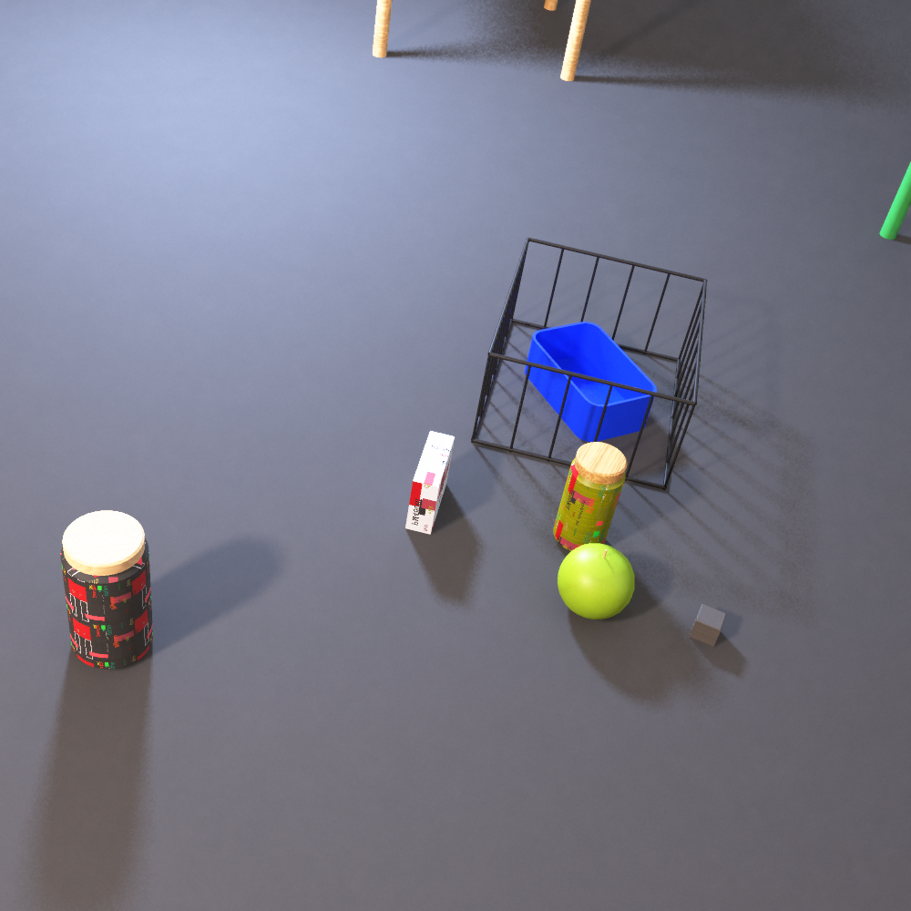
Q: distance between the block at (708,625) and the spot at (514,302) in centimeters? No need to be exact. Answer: 59 centimeters
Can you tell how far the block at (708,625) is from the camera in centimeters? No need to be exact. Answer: 122 centimeters
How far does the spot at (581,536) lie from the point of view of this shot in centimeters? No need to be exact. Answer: 128 centimeters
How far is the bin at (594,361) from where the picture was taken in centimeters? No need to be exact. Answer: 158 centimeters
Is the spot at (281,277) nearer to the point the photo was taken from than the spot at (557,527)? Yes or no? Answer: no
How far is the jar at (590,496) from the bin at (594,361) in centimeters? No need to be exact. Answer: 38 centimeters
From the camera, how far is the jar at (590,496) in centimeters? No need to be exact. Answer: 125 centimeters
